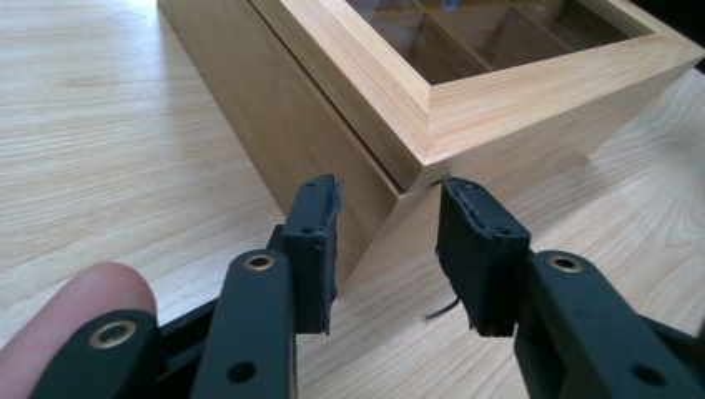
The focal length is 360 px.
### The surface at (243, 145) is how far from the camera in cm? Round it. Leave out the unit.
18

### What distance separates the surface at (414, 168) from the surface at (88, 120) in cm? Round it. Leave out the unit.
17

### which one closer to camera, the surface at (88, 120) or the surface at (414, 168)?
surface at (414, 168)

